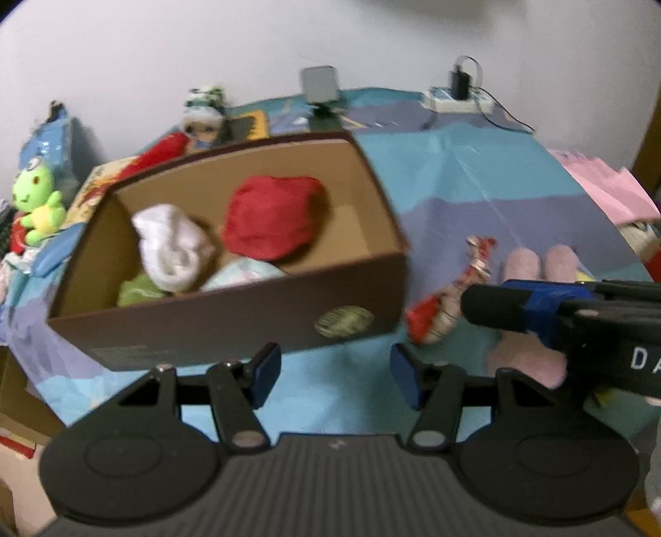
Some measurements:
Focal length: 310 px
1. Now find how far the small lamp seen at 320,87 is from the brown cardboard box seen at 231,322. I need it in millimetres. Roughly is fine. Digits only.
511
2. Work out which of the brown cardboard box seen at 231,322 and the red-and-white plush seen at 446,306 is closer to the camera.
brown cardboard box
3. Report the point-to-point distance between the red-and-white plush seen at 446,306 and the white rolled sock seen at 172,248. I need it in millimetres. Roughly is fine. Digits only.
278
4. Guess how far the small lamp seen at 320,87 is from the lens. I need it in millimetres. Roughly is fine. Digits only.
527
